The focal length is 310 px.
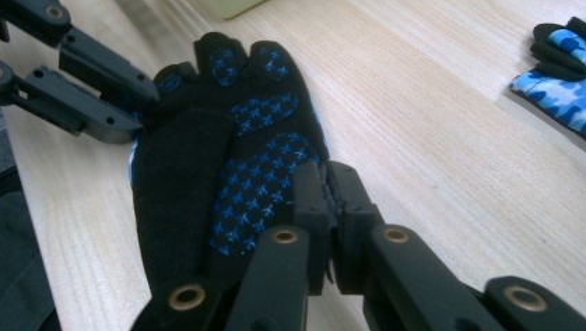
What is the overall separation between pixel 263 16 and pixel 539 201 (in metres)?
0.161

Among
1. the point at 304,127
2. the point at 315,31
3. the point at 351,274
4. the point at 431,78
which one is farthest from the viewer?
the point at 315,31

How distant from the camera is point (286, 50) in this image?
149 mm

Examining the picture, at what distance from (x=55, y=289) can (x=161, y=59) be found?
0.120m

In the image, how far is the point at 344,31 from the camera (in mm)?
164

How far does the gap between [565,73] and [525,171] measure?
1.87 inches

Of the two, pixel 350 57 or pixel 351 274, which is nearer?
pixel 351 274

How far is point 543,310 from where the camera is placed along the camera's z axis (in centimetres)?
4.8

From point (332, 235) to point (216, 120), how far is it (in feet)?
0.251

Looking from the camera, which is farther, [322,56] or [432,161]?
[322,56]

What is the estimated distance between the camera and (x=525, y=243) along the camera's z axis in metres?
0.105

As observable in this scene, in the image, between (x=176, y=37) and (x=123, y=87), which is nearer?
(x=123, y=87)

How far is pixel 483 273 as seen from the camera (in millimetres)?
102

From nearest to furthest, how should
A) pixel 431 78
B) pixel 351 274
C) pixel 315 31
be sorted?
1. pixel 351 274
2. pixel 431 78
3. pixel 315 31

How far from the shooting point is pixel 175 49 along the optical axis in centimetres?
17.1

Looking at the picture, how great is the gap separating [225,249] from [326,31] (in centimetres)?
12.9

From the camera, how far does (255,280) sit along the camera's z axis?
54mm

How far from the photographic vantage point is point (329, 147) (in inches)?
5.17

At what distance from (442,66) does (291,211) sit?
4.27 inches

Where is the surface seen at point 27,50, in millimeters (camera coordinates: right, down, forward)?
(-161, -70, 183)

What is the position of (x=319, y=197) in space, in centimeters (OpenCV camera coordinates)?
(0.7, 0.8, 7.9)

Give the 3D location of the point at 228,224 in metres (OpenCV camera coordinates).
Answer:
(-0.020, 0.018, 0.093)

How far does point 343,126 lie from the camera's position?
0.444 ft
